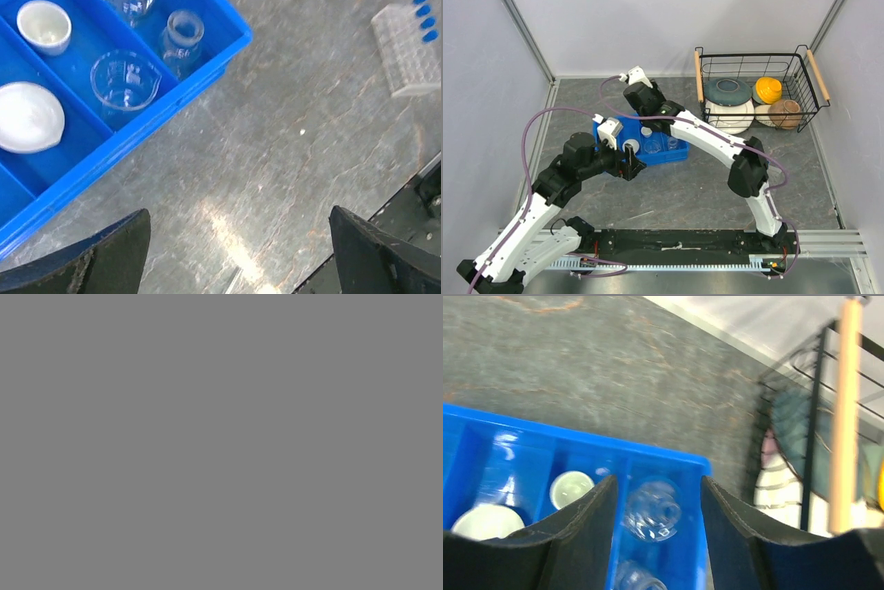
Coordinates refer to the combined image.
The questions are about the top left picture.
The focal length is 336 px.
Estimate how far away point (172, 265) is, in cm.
35.5
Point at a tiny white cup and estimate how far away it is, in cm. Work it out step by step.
Pixel: (44, 25)
Opposite edges: (29, 42), (62, 8)
Span in the image = √((62 − 29)² + (42 − 8)²) = 47 px
Physical span ≈ 4.6 cm
Depth = focal length × physical span / span in the image = 336 × 4.6 / 47 = 32.9 cm
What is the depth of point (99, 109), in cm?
35.0
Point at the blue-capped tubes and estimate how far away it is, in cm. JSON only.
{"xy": [423, 11], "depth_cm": 45.2}
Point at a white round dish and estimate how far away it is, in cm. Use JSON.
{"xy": [21, 116], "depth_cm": 30.5}
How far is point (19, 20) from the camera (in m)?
0.306
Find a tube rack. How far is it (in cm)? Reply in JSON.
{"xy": [407, 52], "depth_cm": 50.1}
